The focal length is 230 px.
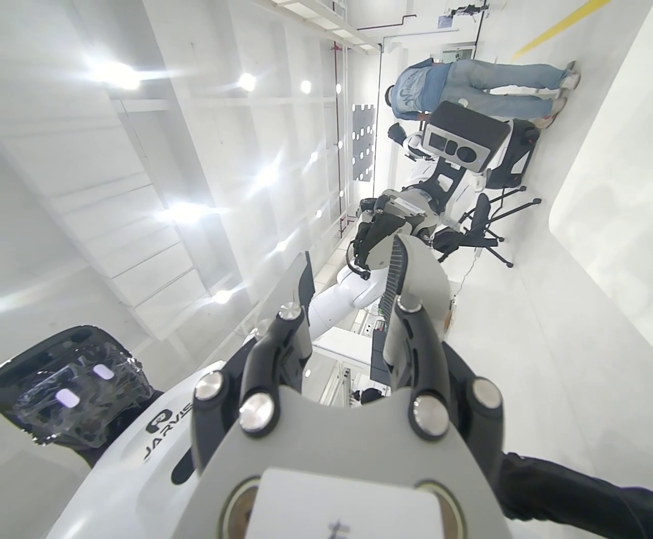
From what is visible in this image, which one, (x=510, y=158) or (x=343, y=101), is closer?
(x=510, y=158)

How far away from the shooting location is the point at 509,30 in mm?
3699

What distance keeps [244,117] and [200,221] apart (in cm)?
193.0

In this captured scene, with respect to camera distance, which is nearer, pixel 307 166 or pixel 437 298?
pixel 437 298

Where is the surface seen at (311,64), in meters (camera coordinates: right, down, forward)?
(-0.752, -4.142, 5.009)

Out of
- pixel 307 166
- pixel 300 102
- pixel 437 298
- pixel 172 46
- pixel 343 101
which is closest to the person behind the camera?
pixel 437 298

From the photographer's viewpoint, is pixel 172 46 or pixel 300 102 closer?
pixel 172 46

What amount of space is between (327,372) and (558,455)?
15.027 feet

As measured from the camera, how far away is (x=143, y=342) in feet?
11.37

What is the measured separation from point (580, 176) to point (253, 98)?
191.33 inches

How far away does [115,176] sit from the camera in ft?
9.00

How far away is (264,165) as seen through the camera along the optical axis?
443.9 cm

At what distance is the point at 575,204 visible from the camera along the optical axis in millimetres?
388

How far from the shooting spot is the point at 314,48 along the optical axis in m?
4.97

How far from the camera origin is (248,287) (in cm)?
471.3

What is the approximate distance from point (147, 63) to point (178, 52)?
447 mm

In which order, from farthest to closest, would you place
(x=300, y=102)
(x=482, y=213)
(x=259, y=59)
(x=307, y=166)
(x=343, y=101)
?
1. (x=343, y=101)
2. (x=307, y=166)
3. (x=300, y=102)
4. (x=259, y=59)
5. (x=482, y=213)

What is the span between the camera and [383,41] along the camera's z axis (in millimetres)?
5814

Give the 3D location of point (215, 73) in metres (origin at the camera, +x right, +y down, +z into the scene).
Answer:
(-1.930, -2.633, 3.354)

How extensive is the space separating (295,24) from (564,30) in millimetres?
4523

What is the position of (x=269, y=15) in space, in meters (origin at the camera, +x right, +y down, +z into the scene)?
(-1.343, -4.134, 3.973)

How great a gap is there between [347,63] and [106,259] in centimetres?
684.2

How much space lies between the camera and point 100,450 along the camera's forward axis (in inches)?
14.24
